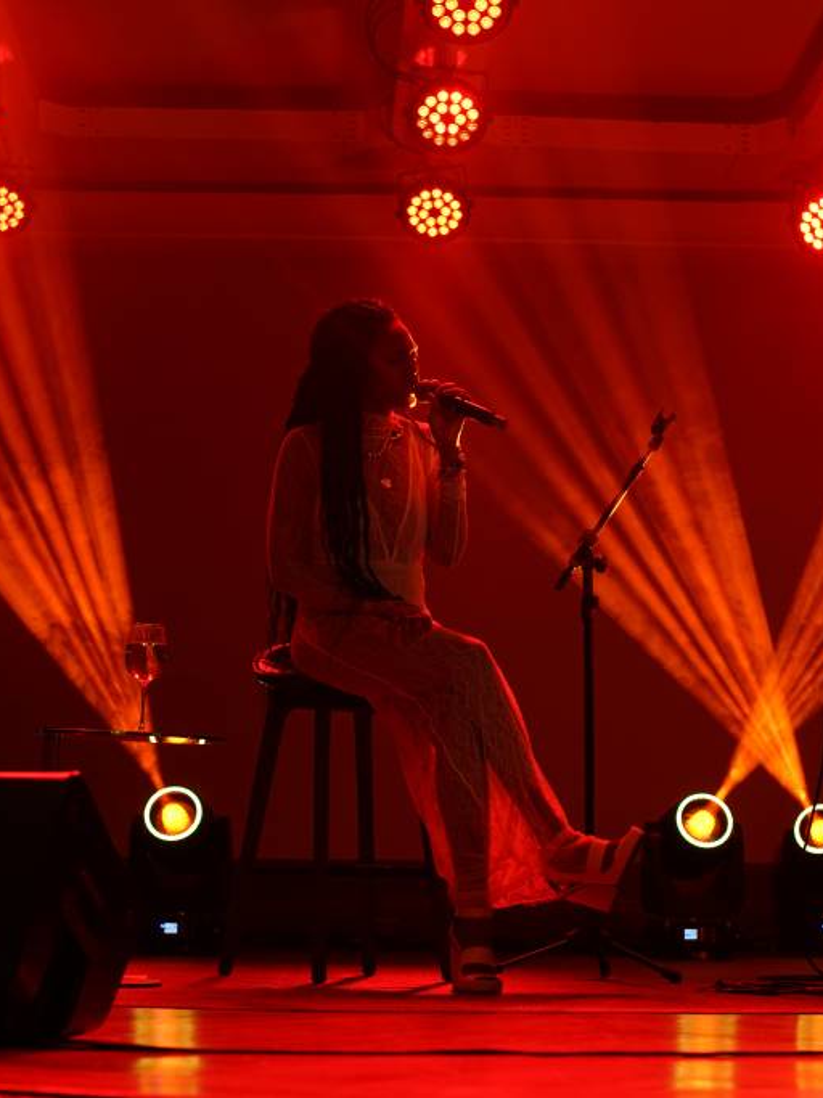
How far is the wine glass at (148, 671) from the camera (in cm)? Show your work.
Edge pixels: (149, 621), (138, 732)
Real size ≈ 24.2 cm
Size in pixels = sqrt((149 - 138)^2 + (732 - 621)^2) = 112 px
Focal length ≈ 1700 px
Depth = focal length * real size / size in pixels = 1700 * 24.2 / 112 = 367.3 cm
